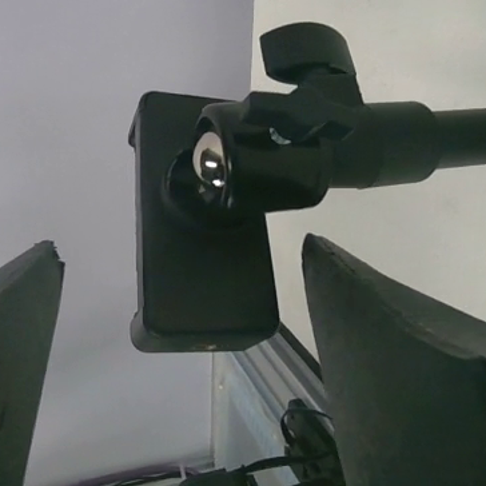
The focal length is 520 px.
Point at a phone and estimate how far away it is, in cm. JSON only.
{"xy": [202, 259], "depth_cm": 13.4}
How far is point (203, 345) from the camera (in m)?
0.130
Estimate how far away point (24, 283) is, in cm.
11.6
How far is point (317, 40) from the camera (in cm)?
13.4
